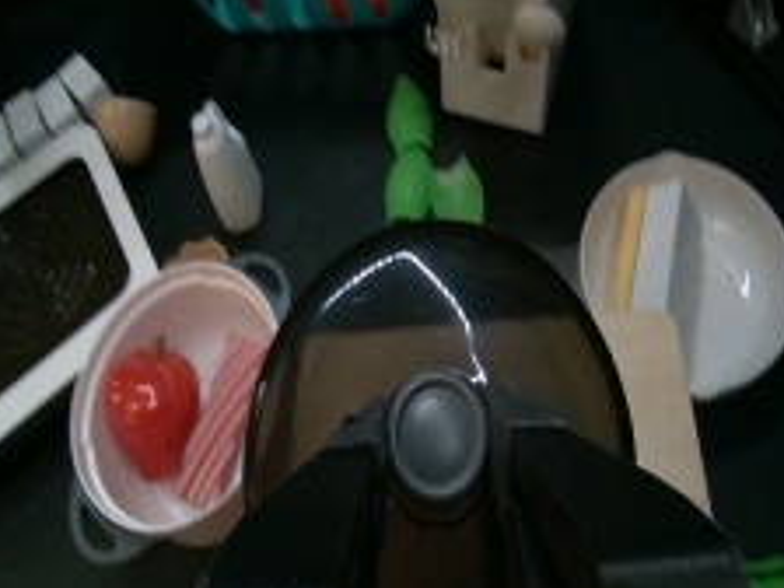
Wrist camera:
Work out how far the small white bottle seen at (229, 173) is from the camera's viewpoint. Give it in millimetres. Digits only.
349
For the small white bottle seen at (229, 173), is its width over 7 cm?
no
